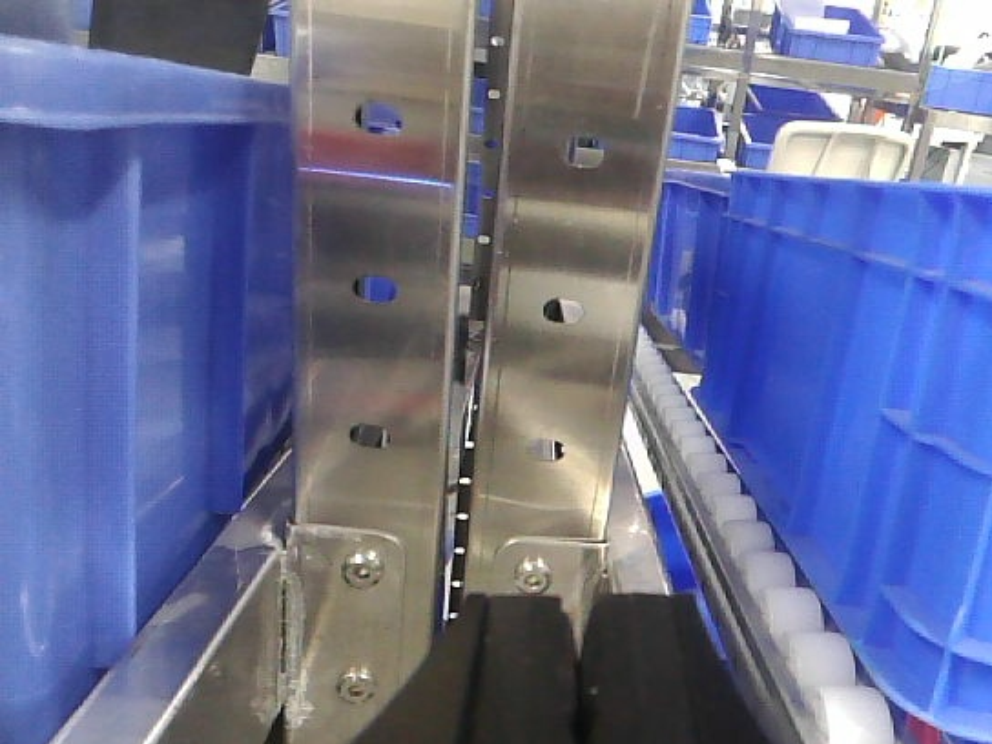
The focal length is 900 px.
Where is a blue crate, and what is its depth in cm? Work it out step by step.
Position in the image: (949, 420)
Opposite edges: (920, 716), (946, 186)
Apparent size = √((946 − 920)² + (716 − 186)²) = 531 px
True size ≈ 16.7 cm
Distance from the camera = focal length × true size ÷ apparent size = 900 × 16.7 ÷ 531 = 28.3 cm
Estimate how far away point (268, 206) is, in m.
0.309
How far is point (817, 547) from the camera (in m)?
0.379
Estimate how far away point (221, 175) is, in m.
0.269
